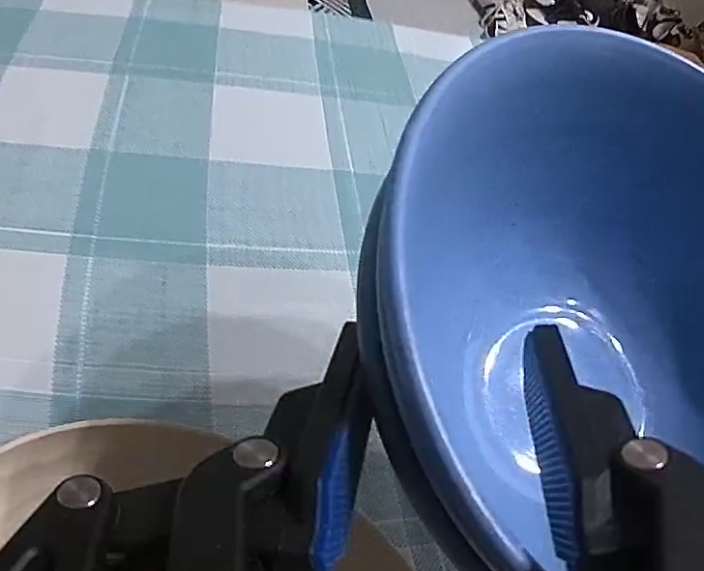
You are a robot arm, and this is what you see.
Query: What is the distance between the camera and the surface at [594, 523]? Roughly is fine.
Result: 69 mm
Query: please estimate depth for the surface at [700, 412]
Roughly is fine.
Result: 177 mm
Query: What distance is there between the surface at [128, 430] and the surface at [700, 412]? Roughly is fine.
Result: 201 mm
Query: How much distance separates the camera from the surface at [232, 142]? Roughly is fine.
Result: 392 mm
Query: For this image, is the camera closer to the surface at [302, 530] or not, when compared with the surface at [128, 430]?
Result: yes
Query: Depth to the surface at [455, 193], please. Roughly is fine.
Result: 154 mm
